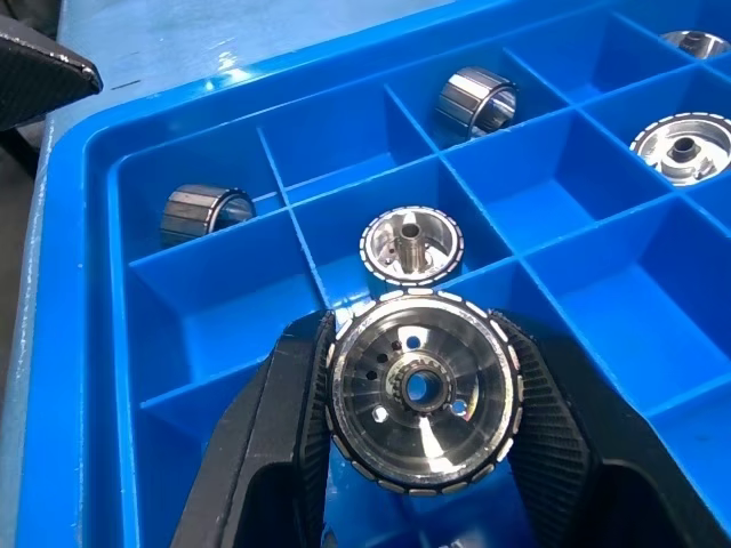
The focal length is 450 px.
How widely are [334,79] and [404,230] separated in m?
0.067

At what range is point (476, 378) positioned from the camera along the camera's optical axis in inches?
3.20

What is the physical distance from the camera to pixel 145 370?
0.119m

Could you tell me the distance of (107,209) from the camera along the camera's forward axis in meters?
0.148

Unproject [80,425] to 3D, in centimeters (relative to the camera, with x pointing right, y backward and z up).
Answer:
(-5.8, -9.5, -3.2)

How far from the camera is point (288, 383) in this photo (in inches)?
2.80

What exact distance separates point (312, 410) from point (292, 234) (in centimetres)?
9.8

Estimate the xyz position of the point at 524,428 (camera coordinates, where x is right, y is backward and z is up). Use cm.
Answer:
(3.0, -7.8, -2.7)

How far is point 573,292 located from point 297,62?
0.427ft

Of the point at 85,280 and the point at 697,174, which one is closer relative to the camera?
the point at 85,280

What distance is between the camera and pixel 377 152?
0.663 ft

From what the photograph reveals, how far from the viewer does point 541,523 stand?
71mm

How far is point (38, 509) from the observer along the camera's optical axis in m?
0.087

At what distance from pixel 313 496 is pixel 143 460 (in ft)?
0.178

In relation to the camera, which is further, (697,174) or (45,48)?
(697,174)

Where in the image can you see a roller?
(419,385)

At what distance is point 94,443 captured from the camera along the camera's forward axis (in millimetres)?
96

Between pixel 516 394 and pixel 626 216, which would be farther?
pixel 626 216
